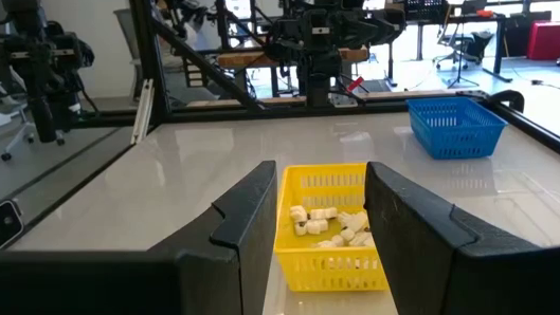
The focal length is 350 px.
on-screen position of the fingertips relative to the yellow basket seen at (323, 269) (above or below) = above
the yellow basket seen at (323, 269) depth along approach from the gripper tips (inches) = 5.5
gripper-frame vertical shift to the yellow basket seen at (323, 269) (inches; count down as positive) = 6.6
